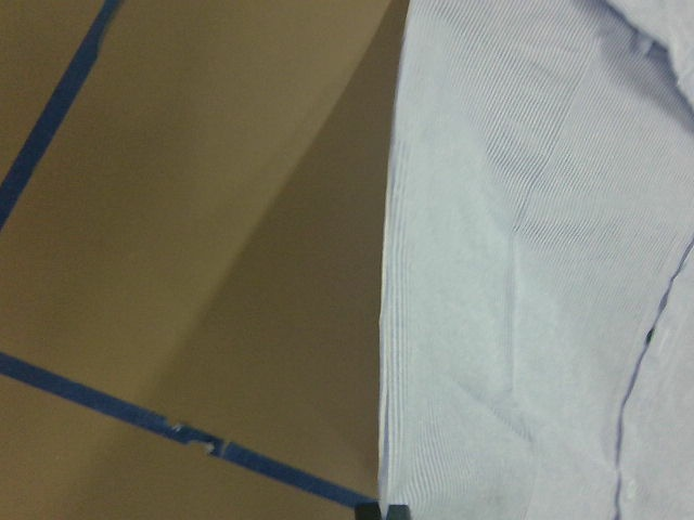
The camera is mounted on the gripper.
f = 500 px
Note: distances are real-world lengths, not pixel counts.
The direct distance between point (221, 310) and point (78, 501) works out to 12 cm.
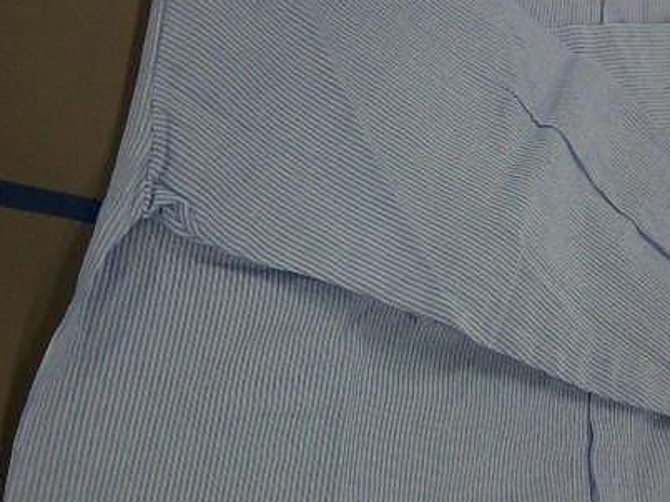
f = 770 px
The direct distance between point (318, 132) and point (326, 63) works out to 3 cm.
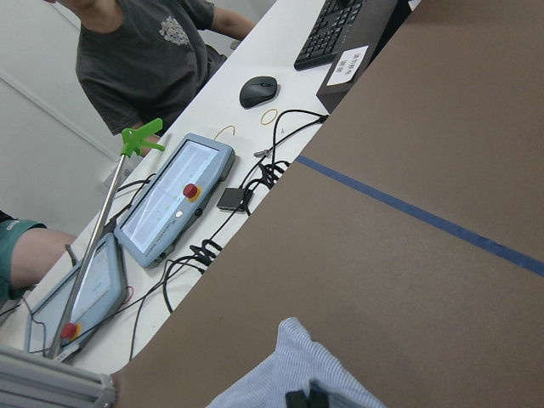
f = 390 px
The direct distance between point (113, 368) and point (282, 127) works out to 54 cm.
